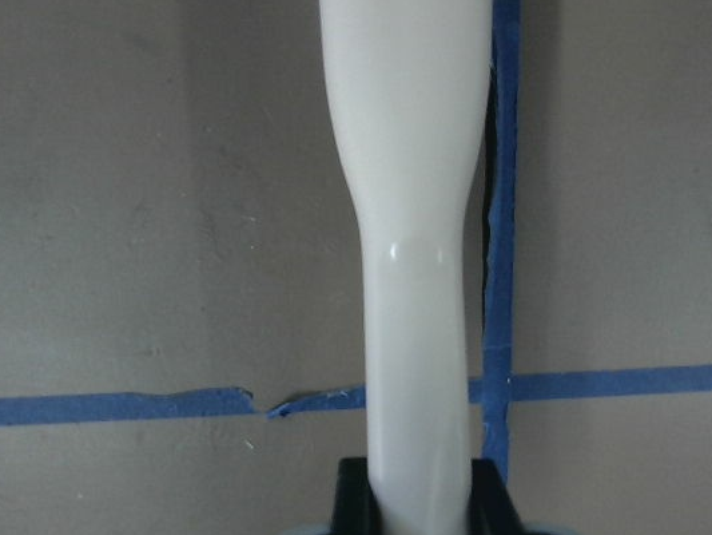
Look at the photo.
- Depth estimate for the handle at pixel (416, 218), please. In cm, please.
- 14 centimeters
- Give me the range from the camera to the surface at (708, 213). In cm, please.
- 20 centimeters
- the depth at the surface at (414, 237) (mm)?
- 136 millimeters
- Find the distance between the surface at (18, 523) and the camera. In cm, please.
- 22 centimeters
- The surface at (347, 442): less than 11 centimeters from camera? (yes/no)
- no
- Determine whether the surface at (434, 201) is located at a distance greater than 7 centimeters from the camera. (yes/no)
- yes
